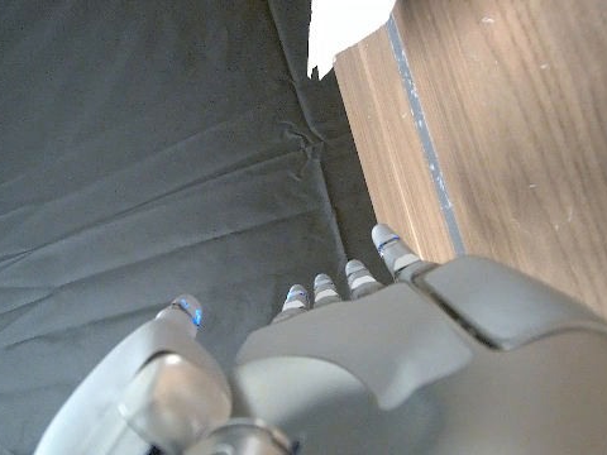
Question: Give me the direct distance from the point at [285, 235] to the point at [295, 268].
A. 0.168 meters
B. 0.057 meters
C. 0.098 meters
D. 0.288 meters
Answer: B.

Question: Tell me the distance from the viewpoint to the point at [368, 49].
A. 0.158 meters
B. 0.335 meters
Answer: B.

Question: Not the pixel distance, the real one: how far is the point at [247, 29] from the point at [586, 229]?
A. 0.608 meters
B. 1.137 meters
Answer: A.

